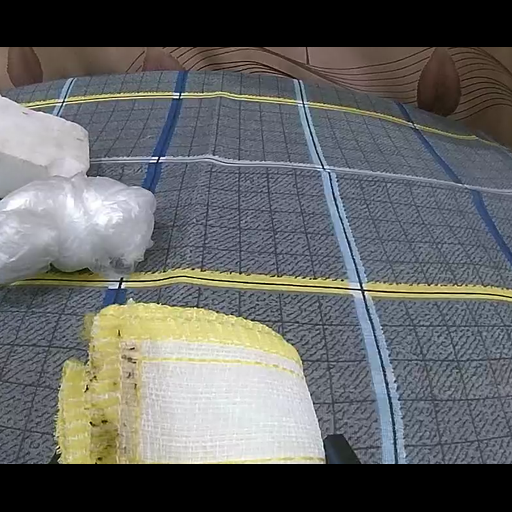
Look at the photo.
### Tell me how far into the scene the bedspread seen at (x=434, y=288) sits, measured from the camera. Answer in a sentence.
The bedspread seen at (x=434, y=288) is at a depth of 17.5 centimeters.

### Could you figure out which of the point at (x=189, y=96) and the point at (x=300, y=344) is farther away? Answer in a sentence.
Between the point at (x=189, y=96) and the point at (x=300, y=344), the more distant from the lens is the point at (x=189, y=96).

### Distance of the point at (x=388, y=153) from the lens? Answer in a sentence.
The camera sees the point at (x=388, y=153) at a depth of 28.4 centimeters.

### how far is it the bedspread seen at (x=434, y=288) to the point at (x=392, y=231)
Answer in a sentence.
The point at (x=392, y=231) lies at a distance from the bedspread seen at (x=434, y=288) of about 4.3 centimeters.

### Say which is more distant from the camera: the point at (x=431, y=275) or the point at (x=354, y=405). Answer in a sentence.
Measured from the camera, the farther of the point at (x=431, y=275) and the point at (x=354, y=405) is the point at (x=431, y=275).

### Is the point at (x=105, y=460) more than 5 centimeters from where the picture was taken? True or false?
True.

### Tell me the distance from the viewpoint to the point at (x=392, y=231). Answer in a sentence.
The camera is separated from the point at (x=392, y=231) by 20.6 centimeters.

